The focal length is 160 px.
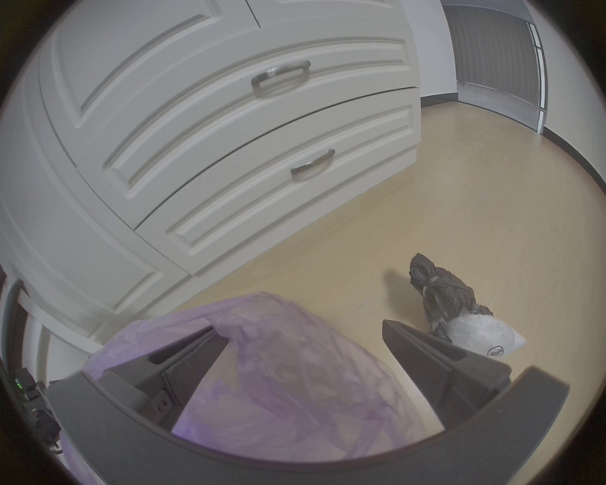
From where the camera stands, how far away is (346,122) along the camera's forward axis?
0.299 metres

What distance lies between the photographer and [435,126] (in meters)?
0.646

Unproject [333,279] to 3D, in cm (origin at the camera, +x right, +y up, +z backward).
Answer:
(6.5, -7.6, -33.7)

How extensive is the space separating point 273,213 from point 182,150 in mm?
228

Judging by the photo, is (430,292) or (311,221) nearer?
(430,292)

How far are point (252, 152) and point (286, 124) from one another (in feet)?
0.266

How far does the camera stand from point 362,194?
18.24 inches

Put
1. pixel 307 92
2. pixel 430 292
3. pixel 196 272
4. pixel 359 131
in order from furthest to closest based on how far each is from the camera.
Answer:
1. pixel 196 272
2. pixel 359 131
3. pixel 307 92
4. pixel 430 292

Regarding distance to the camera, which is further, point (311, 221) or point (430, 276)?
point (311, 221)

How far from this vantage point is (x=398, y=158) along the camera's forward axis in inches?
17.09

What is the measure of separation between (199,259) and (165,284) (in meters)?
0.141

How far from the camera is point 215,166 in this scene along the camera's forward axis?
0.257m

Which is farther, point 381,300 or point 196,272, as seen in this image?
point 196,272

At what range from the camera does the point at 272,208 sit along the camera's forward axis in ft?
1.193

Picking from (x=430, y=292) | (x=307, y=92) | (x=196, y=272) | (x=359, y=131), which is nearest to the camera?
(x=430, y=292)

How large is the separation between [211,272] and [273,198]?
10.43 inches

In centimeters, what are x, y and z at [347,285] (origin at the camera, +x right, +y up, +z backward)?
(8.9, -8.5, -31.9)

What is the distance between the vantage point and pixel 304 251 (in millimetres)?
410

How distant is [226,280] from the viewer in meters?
0.435

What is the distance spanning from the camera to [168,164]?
0.215 m

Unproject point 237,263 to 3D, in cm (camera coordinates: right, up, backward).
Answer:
(-18.1, -5.7, -43.1)

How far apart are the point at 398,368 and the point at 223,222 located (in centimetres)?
43.0

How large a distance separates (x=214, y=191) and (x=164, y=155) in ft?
0.374
